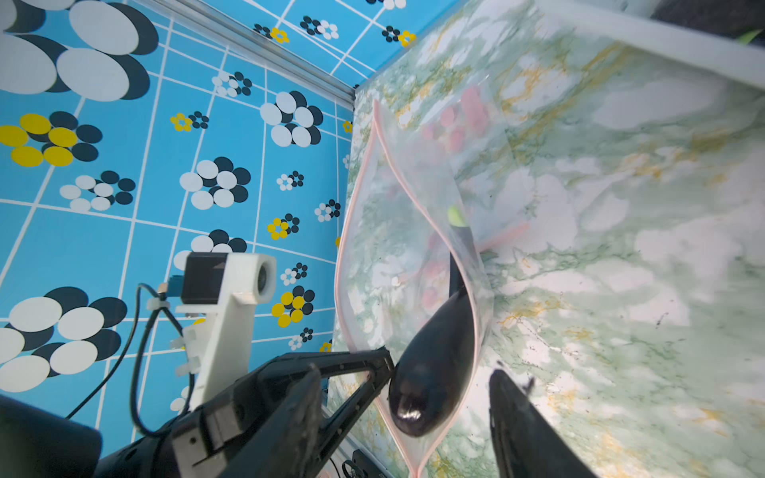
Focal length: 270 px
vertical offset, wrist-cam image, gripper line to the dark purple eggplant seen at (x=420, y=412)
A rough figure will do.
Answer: 6 centimeters down
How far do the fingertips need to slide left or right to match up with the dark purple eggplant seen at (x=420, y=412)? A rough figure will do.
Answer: 1 centimeter to the right
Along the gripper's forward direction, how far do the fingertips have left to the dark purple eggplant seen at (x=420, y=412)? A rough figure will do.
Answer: 3 centimeters
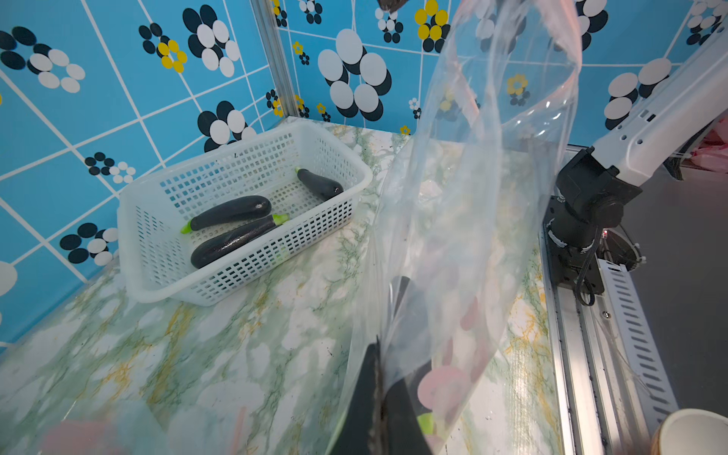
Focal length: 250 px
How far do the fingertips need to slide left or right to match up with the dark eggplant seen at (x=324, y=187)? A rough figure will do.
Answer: 10 centimeters to the left
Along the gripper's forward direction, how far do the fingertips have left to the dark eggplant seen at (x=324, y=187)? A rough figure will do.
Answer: 41 centimeters
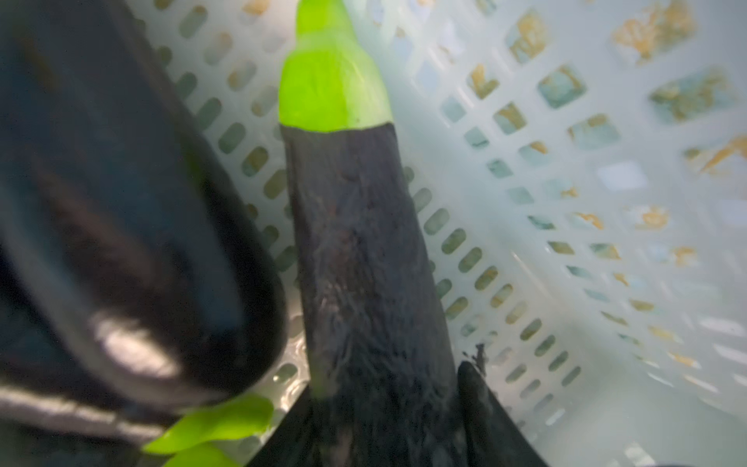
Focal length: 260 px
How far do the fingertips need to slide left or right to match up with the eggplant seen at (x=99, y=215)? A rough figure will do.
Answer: 6 centimeters to the left
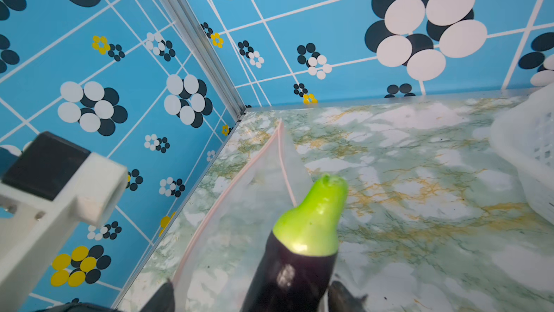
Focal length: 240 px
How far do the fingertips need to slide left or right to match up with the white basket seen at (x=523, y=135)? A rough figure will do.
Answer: 27 centimeters to the right
